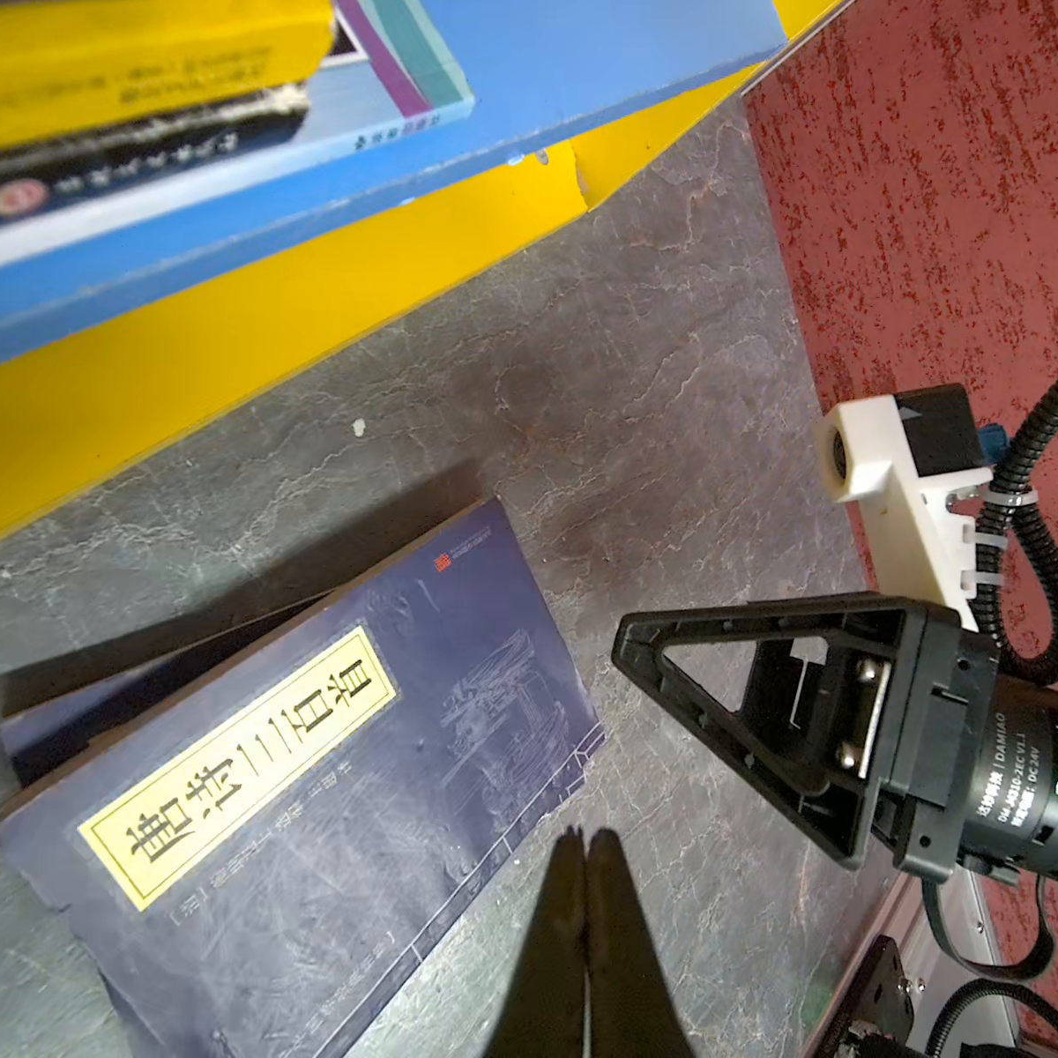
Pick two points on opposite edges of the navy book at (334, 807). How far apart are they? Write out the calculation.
Physical span ≈ 13.0 cm
Endpoints: (236, 653), (427, 953)
Apparent span = √((427 - 236)² + (953 - 653)²) = 356 px
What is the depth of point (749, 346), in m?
0.495
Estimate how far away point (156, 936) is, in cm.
17.0
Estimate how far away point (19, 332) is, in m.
0.085
